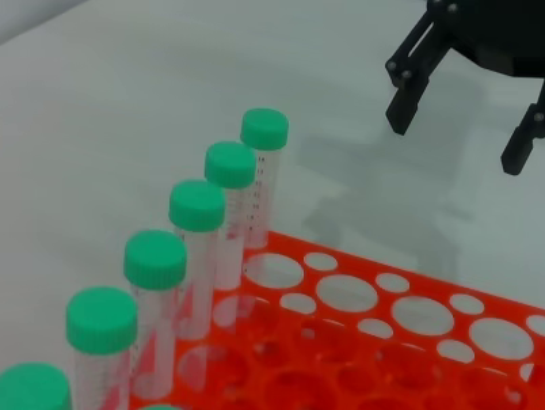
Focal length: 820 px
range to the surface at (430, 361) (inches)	14
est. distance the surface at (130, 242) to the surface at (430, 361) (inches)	6
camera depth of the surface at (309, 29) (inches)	32
